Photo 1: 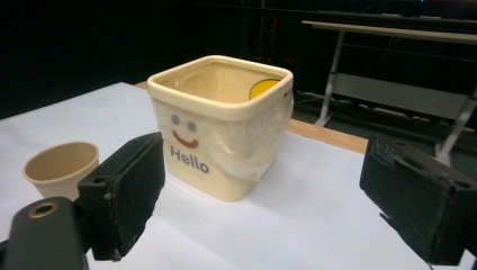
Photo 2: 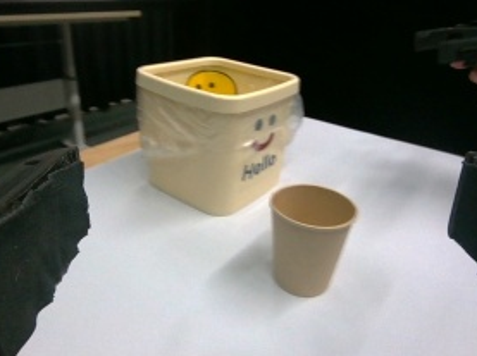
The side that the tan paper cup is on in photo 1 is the left.
